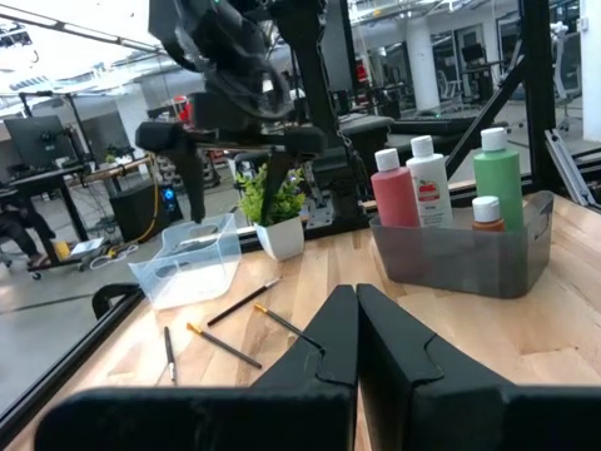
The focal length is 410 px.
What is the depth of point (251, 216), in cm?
68.5
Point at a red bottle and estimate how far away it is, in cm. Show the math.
Position in the image: (393, 188)
Edge pixels: (385, 151), (401, 225)
Span in the image = sqrt((401 - 385)^2 + (225 - 151)^2) = 76 px
True span: about 9.6 cm
Distance = focal length * true span / span in the image = 410 * 9.6 / 76 = 51.8 cm
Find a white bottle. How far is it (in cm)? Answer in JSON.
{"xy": [427, 163], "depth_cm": 52.7}
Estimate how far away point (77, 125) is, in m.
4.602
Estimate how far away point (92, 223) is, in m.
4.160
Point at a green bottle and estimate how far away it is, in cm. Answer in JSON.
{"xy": [496, 163], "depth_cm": 45.9}
